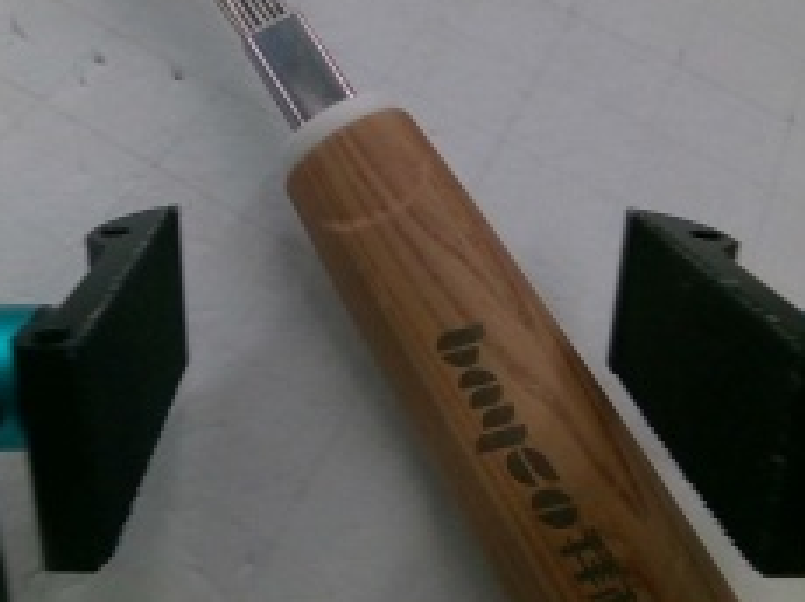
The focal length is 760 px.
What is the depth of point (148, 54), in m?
0.141
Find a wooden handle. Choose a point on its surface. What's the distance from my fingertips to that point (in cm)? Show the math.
Where the fingertips would meet: pixel (393, 278), depth ≈ 11.4 cm
Wooden handle: pixel (614, 582), depth ≈ 8.6 cm
Forward = object depth − fingertip depth = 8.6 − 11.4 = -2.8 cm
Right of the fingertips ≈ 2.3 cm
Down from the fingertips ≈ 3.3 cm
Distance = √(forward² + right² + down²) = √((-2.8)² + 2.3² + 3.3²) = 4.9 cm
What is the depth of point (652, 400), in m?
0.091
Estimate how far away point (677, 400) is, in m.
0.085
